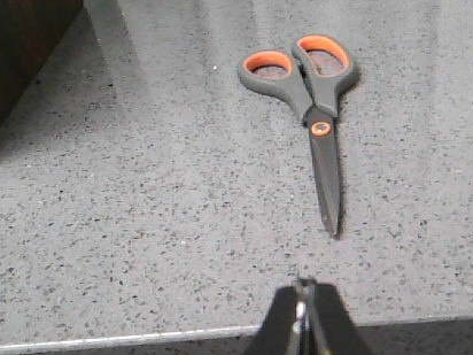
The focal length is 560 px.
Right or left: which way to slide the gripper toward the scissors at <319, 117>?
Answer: right
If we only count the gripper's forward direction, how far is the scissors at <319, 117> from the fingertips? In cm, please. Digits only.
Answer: 22.8
